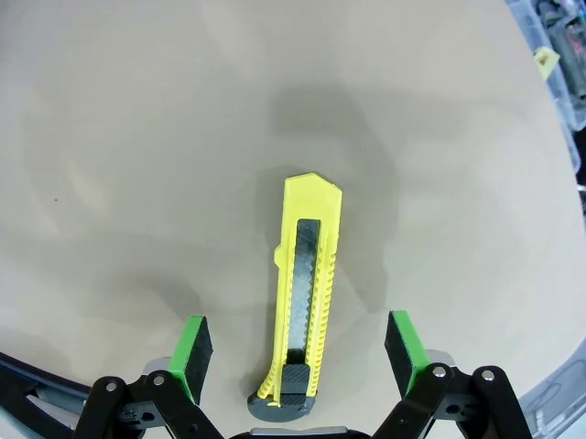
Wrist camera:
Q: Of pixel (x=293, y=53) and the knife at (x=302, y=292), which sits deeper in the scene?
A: The knife at (x=302, y=292).
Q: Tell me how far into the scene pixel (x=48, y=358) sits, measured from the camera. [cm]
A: Approx. 16.5 cm.
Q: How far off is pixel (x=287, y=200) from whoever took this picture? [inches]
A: Approx. 5.0 in.
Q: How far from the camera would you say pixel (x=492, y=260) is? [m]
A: Approx. 0.152 m.
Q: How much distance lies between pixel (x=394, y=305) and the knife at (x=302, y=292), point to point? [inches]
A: Approx. 1.9 in.
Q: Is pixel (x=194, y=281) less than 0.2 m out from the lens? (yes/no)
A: Yes.
